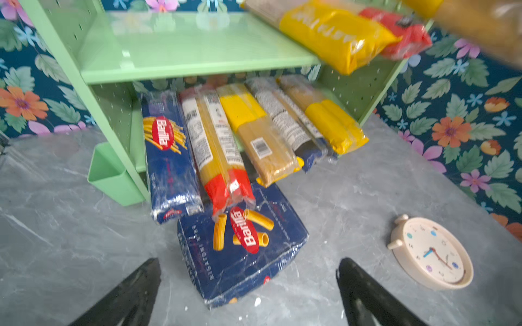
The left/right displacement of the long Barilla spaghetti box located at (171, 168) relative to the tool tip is eleven centimetres to the left.
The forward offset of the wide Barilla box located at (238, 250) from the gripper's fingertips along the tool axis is fifteen centimetres.
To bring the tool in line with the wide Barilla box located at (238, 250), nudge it left.
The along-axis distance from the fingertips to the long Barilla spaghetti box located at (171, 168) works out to seventeen centimetres.
